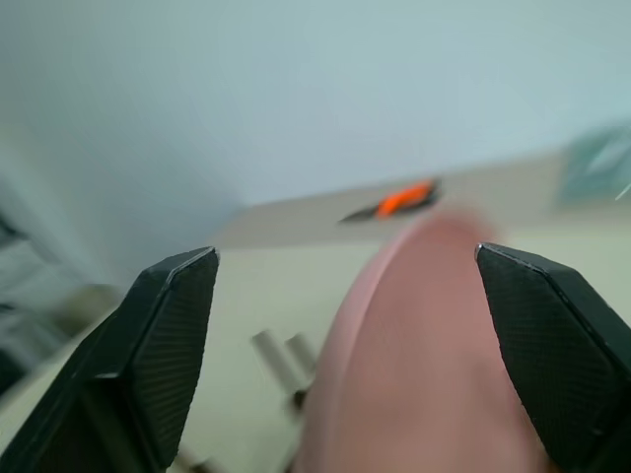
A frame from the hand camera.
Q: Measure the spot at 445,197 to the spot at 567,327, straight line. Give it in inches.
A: 20.2 inches.
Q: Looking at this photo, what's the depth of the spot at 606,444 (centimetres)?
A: 6.1 centimetres.
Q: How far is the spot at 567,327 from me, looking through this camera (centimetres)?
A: 6.6 centimetres.
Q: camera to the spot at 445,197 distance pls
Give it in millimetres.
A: 552 millimetres.
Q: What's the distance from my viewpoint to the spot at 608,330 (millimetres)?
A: 61 millimetres.
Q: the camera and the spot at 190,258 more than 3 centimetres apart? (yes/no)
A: Yes.
